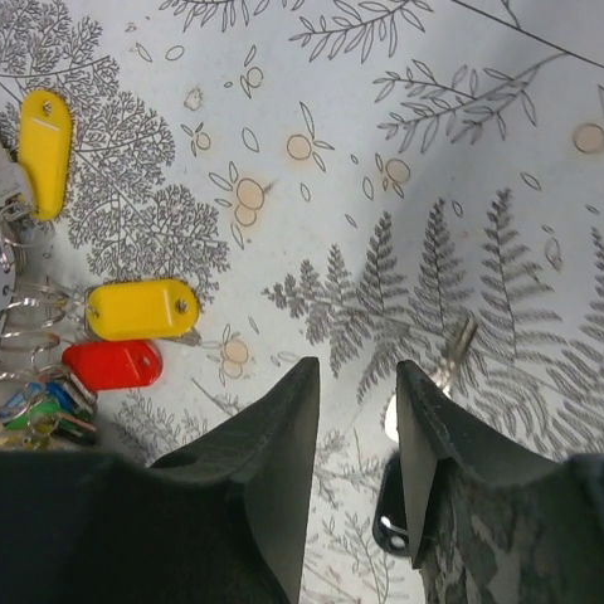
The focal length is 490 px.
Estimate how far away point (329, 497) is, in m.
0.195
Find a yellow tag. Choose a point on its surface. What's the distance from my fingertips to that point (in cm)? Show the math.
Where the fingertips would meet: at (357, 369), depth ≈ 14.9 cm
Yellow tag: at (45, 122), depth ≈ 18.0 cm
Ahead = object depth - fingertip depth = 18.0 - 14.9 = 3.1 cm
Right of the fingertips ≈ -11.5 cm
Down from the fingertips ≈ -8.7 cm
Total distance = sqrt(ahead^2 + right^2 + down^2) = sqrt(3.1^2 + (-11.5)^2 + (-8.7)^2) = 14.7 cm
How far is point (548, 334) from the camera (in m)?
0.155
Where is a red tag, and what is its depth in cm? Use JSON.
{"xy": [107, 365], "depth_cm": 20.1}
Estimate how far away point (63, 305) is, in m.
0.200
